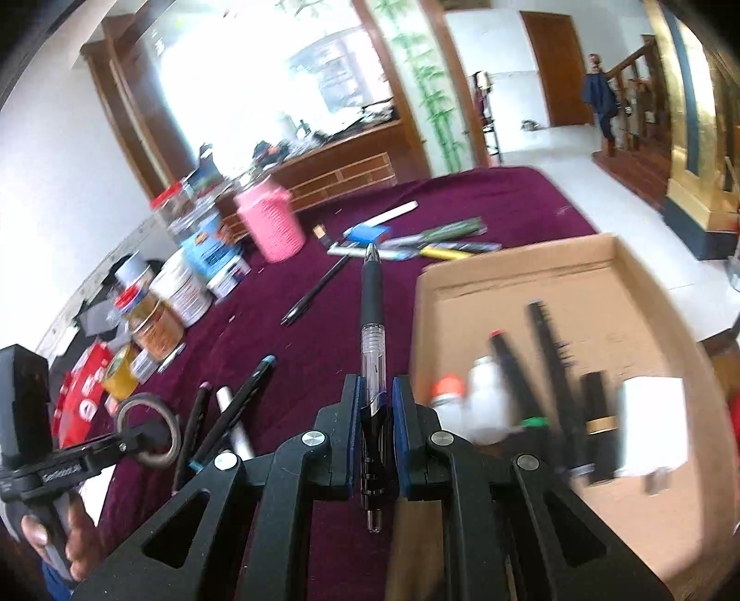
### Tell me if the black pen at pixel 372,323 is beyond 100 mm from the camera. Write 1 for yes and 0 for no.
1

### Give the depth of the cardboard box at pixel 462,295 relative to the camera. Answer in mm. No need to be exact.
It's about 271 mm away.

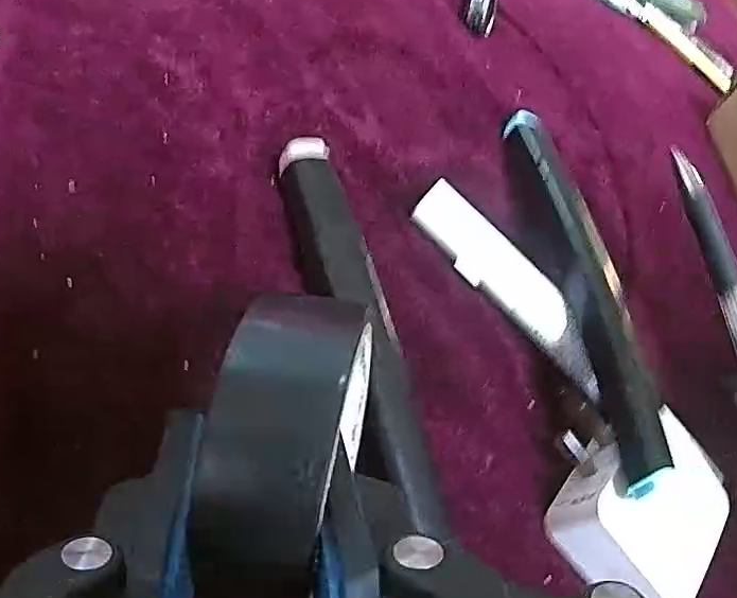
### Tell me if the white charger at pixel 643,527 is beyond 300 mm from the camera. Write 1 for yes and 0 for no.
0

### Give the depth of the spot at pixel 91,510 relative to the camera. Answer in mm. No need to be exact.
It's about 123 mm away.

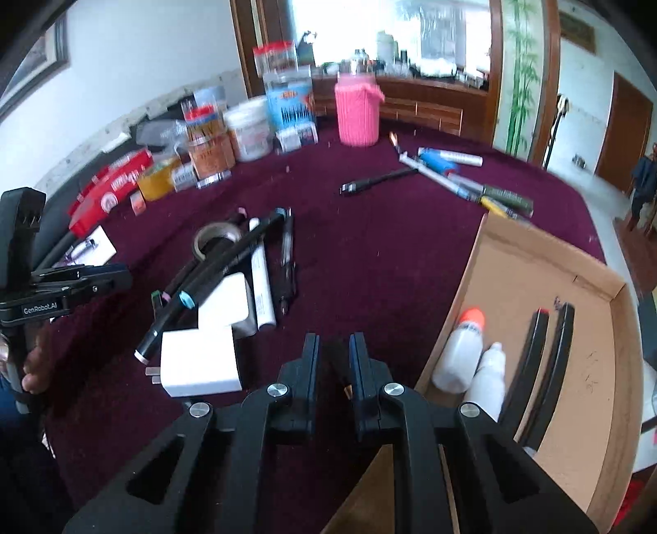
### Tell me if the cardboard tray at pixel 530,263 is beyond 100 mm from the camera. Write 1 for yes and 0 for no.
1

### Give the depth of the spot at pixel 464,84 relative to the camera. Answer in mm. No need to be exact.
It's about 711 mm away.

